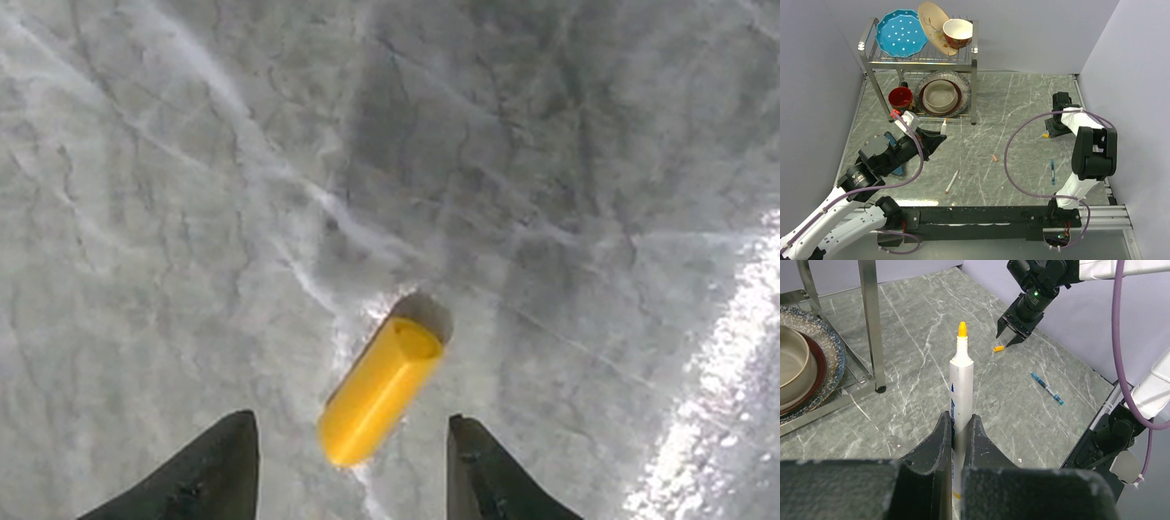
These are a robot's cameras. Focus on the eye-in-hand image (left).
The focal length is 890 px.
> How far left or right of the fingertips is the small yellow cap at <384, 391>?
right by 6 millimetres
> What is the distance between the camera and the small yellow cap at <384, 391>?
165 millimetres
